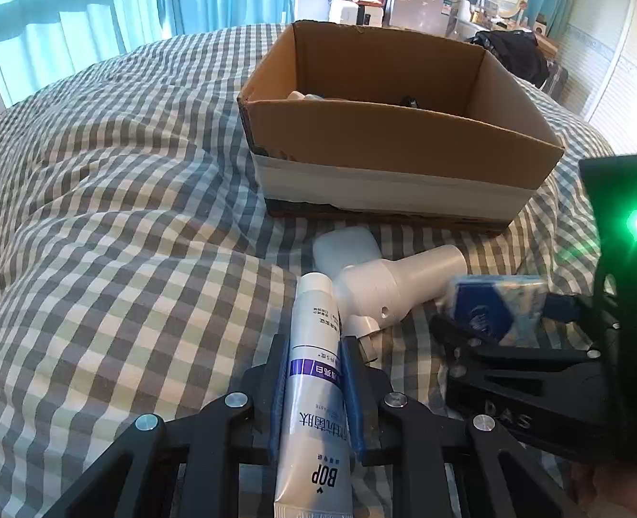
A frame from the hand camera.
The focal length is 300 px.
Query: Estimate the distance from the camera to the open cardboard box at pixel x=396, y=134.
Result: I'd estimate 15.3 centimeters.
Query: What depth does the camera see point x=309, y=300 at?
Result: Its depth is about 13.1 centimeters.
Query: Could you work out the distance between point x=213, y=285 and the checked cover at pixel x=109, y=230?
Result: Looks like 8.1 centimeters.
